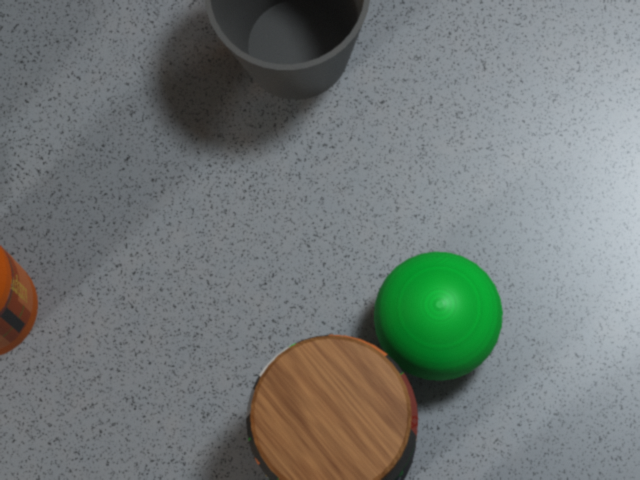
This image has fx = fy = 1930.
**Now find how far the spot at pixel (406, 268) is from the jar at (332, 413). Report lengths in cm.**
Best guess: 10.1 cm.

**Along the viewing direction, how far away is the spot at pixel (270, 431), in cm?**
It's 92.2 cm away.

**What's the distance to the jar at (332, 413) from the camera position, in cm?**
Somewhere near 92.3 cm.

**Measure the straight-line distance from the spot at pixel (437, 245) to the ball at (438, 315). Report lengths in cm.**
Approximately 8.3 cm.

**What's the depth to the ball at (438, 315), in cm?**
Estimated at 96.8 cm.

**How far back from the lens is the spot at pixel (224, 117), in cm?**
106.3 cm, roughly.

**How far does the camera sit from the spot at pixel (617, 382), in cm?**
Estimated at 102.4 cm.

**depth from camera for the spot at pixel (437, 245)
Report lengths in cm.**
104.3 cm.

